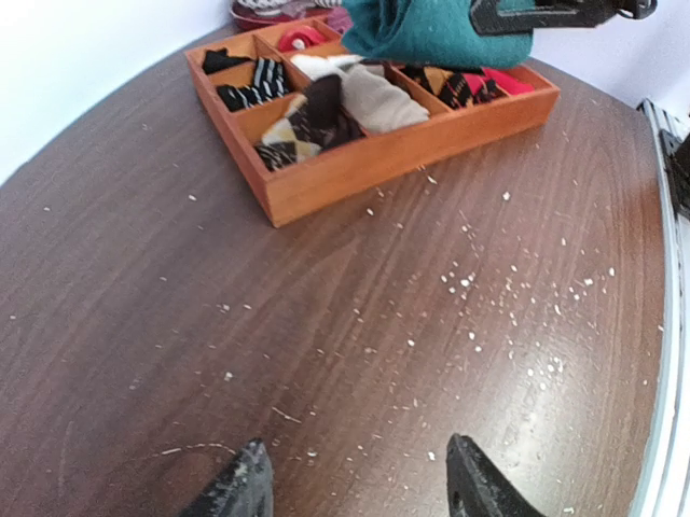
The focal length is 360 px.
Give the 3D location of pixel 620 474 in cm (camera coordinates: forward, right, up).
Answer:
(17.3, 18.1, -14.0)

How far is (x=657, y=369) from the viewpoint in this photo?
0.696ft

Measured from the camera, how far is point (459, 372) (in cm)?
21.5

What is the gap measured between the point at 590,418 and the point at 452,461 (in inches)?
7.13

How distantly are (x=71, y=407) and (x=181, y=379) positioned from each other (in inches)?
3.64

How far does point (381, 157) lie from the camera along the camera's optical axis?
0.27 meters

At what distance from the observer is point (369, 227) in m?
0.27

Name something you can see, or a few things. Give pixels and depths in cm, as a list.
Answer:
- rolls (382,101): 26.8 cm
- tray (323,179): 25.6 cm

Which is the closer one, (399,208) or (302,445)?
(302,445)

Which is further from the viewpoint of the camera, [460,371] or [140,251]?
[140,251]

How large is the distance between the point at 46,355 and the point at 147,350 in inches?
3.79

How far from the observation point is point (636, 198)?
1.019 feet

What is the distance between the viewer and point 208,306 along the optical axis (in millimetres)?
232

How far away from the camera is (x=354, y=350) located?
22.1 cm

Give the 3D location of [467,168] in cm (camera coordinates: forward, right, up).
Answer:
(31.1, 10.2, 9.1)

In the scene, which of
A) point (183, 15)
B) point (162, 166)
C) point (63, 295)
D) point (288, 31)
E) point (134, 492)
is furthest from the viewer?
point (183, 15)

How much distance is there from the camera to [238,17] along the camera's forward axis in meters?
0.45

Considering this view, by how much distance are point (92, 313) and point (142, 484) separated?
5.18 inches
